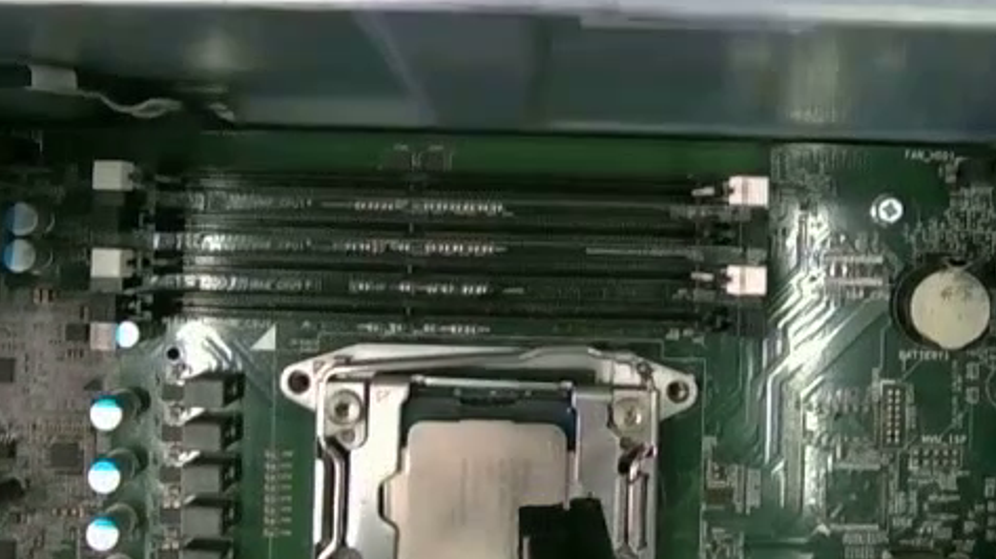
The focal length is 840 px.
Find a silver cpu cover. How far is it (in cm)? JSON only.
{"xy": [442, 438], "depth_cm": 19.9}
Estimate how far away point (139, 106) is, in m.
0.185
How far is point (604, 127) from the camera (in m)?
0.196
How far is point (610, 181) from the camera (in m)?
0.207
